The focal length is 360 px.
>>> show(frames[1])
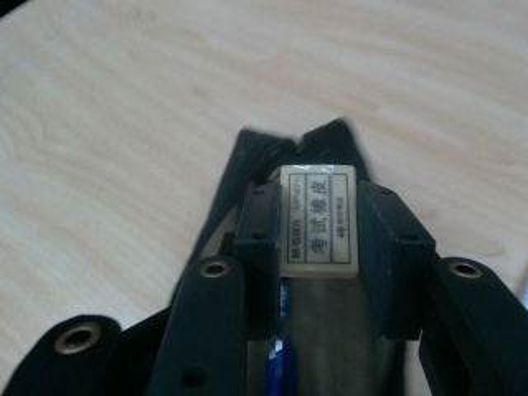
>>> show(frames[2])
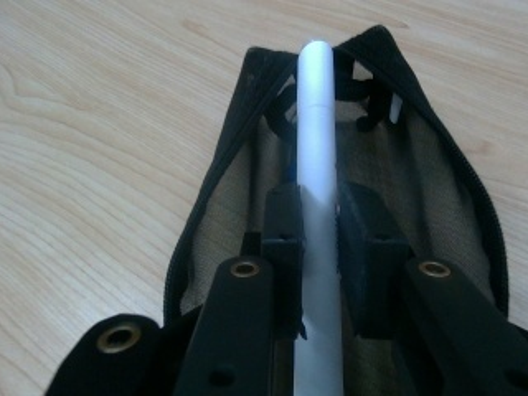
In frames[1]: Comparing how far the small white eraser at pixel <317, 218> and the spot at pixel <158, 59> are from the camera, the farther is the spot at pixel <158, 59>.
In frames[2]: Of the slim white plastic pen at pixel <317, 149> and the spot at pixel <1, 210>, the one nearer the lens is the slim white plastic pen at pixel <317, 149>.
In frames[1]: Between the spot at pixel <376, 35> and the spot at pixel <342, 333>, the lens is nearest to the spot at pixel <342, 333>.
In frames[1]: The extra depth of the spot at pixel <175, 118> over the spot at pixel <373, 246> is 208 millimetres.
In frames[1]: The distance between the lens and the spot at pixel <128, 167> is 275 millimetres.
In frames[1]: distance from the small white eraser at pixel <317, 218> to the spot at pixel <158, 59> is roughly 283 millimetres
